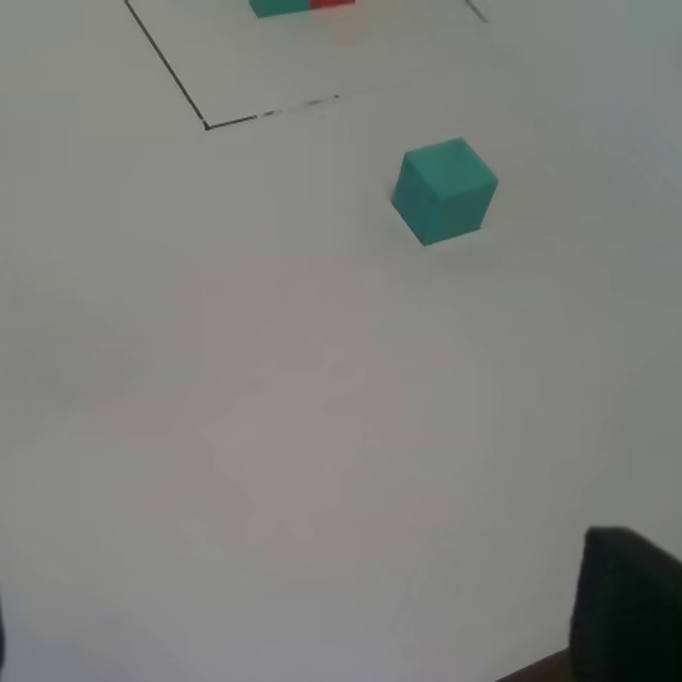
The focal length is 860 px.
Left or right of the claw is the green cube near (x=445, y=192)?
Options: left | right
right
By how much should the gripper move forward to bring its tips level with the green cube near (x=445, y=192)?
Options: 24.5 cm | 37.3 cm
37.3 cm
